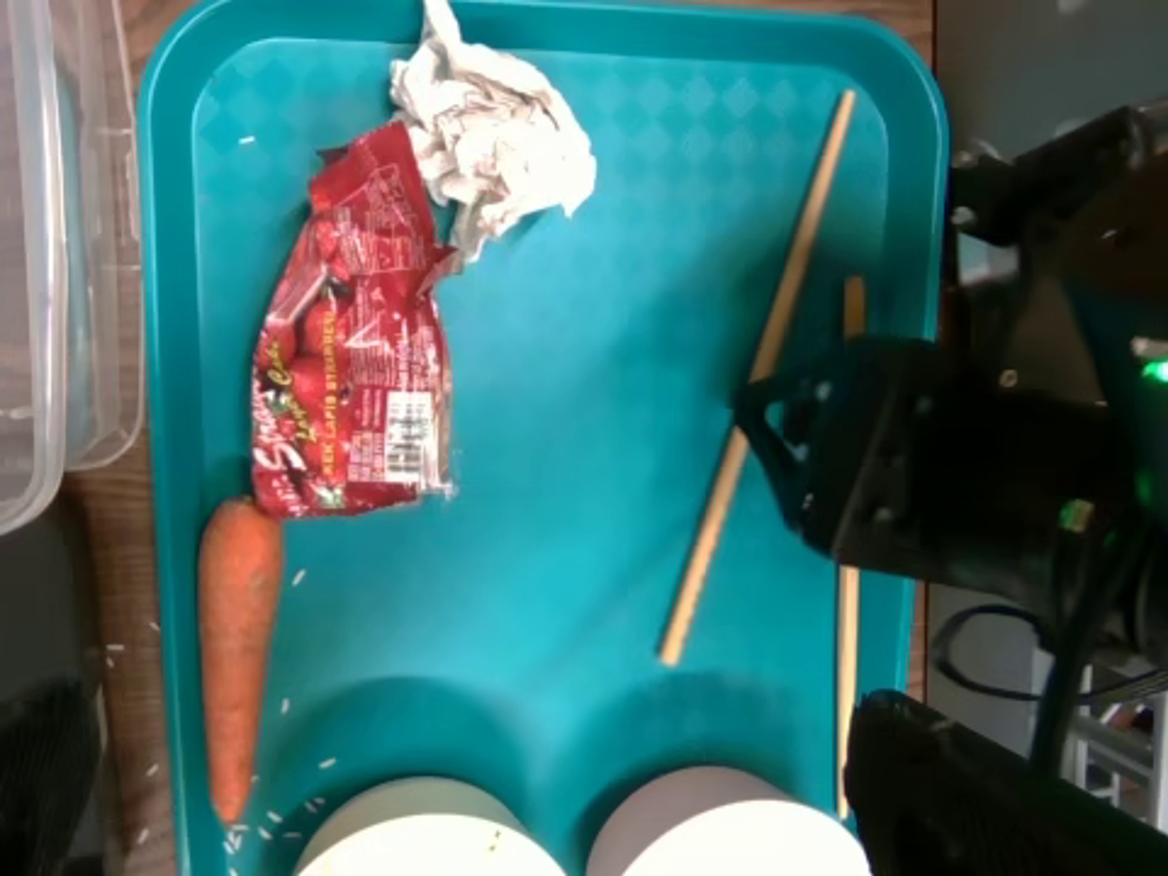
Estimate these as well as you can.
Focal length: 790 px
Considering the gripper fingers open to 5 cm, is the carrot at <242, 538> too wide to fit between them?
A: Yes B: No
B
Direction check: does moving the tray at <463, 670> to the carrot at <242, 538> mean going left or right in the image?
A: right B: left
B
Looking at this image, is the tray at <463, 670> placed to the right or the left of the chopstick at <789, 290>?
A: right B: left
B
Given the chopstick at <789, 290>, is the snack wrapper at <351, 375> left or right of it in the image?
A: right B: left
B
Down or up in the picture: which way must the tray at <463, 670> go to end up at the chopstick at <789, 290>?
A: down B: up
B
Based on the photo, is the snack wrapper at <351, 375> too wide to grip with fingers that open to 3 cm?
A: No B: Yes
B
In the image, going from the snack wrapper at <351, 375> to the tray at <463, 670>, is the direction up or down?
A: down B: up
A
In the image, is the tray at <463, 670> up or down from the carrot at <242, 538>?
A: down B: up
A
